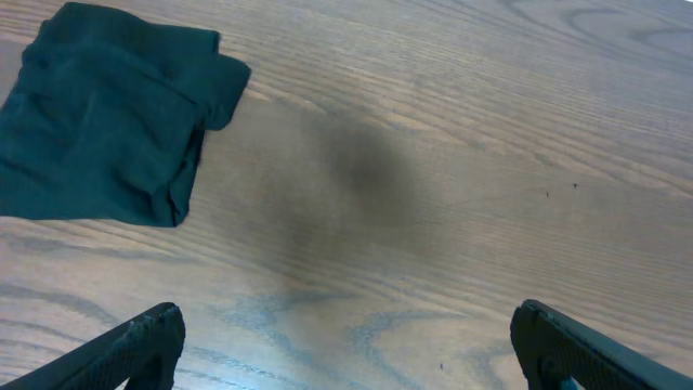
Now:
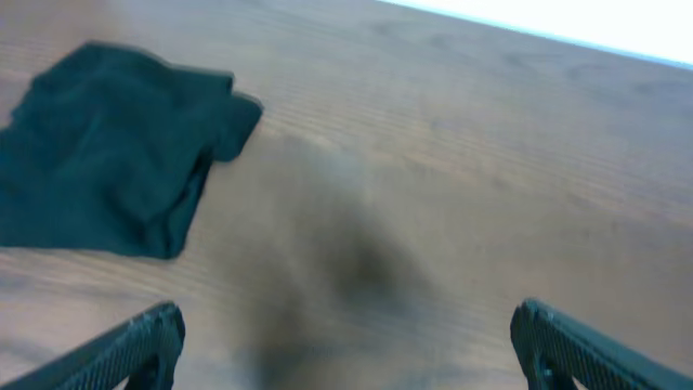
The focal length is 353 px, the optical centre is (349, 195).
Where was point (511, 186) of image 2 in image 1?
[486, 149]
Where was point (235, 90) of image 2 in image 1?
[221, 51]
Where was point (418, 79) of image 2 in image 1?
[406, 32]
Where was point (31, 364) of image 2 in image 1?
[77, 313]
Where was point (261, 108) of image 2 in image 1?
[248, 72]
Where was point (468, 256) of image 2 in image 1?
[438, 217]
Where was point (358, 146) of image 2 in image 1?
[344, 110]
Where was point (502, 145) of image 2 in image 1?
[483, 106]
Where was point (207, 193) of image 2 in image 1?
[203, 161]
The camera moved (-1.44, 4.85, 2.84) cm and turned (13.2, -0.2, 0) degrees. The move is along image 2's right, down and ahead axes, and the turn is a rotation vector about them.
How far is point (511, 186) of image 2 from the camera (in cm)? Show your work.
Same point in image 1: (486, 149)
Lens distortion: small
With the camera's turn undone = (486, 149) rotated by (-13.2, 0.2, 0) degrees = (487, 231)
Parallax in y = 231 − 186 = 45 px
Pixels from centre = 231 − 195 = 36 px
Depth = (focal length × move down − pixels from centre × move ahead) / parallax = (353 × 4.85 − 36 × 2.84) / 45 = (1712.05 − 102.24) / 45 = 1609.81 / 45 = 35.8 cm
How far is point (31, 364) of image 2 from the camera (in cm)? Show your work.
Same point in image 1: (77, 313)
Lens distortion: small
With the camera's turn undone = (77, 313) rotated by (-13.2, 0.2, 0) degrees = (48, 412)
Parallax in y = 412 − 364 = 48 px
Pixels from centre = 412 − 195 = 217 px
Depth = (focal length × move down − pixels from centre × move ahead) / parallax = (353 × 4.85 − 217 × 2.84) / 48 = (1712.05 − 616.28) / 48 = 1095.77 / 48 = 22.8 cm
